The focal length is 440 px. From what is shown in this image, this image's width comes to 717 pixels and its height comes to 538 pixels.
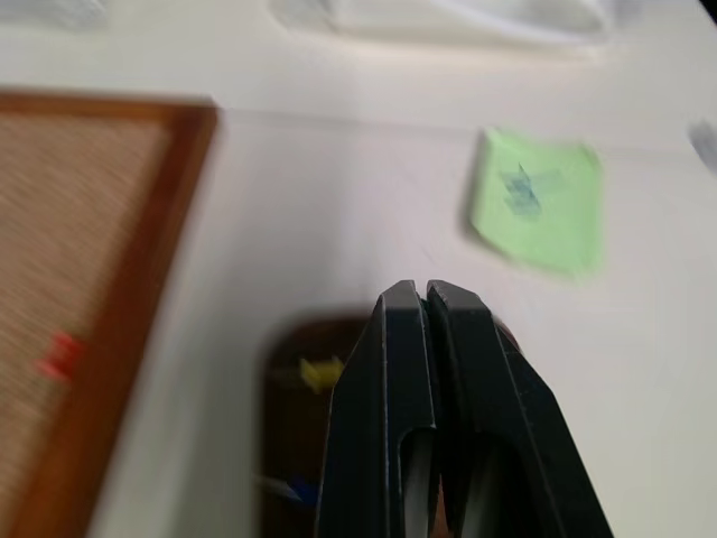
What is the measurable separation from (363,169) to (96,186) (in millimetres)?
122

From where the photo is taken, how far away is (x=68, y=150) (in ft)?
0.677

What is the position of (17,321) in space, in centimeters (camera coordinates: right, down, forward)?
(-12.2, 1.9, 15.9)

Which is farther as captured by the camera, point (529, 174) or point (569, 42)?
point (569, 42)

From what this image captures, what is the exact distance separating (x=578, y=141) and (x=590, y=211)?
0.051 metres

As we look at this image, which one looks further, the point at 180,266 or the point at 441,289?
the point at 180,266

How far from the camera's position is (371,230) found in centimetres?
19.9

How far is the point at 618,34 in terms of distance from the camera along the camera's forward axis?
0.963 ft

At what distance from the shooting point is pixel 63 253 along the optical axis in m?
0.176

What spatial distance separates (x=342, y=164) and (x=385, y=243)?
0.171 ft

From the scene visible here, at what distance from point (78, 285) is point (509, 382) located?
0.544 ft

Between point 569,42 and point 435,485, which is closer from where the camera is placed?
point 435,485

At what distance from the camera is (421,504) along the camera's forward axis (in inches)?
2.42

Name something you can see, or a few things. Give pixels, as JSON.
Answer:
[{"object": "yellow pushpin", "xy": [319, 371]}]

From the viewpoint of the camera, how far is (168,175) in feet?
0.663

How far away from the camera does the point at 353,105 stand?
24.6 centimetres

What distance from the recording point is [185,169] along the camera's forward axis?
0.206m

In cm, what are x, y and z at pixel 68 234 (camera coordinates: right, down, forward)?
(-11.7, -1.4, 18.1)
